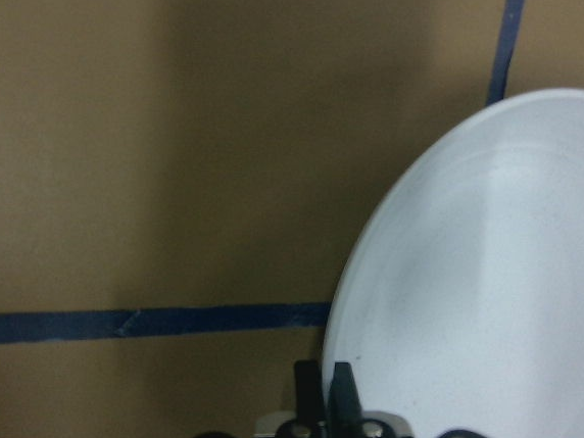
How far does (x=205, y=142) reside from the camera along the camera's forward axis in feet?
0.522

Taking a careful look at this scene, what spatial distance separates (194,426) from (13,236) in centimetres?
9.5

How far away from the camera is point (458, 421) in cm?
20.7

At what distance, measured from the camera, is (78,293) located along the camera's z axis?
0.153m

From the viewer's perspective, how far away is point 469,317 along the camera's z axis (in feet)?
0.667

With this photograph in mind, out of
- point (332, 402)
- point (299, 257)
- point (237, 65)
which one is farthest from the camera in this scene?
point (299, 257)

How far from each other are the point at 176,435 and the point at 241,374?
0.033m

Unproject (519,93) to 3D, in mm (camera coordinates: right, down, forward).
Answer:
(100, -55, 210)

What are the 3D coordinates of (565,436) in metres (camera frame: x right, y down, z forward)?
(0.131, 0.104, 0.227)

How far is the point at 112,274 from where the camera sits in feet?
0.512

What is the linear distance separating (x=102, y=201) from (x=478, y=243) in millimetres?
148

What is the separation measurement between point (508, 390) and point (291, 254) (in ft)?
0.404

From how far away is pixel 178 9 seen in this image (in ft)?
0.482

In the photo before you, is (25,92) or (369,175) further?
(369,175)

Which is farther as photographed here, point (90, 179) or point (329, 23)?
point (329, 23)

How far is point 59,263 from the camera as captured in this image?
149 mm

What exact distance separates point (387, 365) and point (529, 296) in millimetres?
76

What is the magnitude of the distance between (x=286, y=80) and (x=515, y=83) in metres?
0.108

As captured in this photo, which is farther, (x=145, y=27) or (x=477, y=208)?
(x=477, y=208)

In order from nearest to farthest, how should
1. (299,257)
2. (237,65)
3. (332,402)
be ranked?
(332,402)
(237,65)
(299,257)

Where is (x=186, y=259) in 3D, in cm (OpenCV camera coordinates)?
(-3.7, 1.4, 16.5)

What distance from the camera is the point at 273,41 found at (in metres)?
0.161

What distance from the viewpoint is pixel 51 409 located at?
6.19 inches
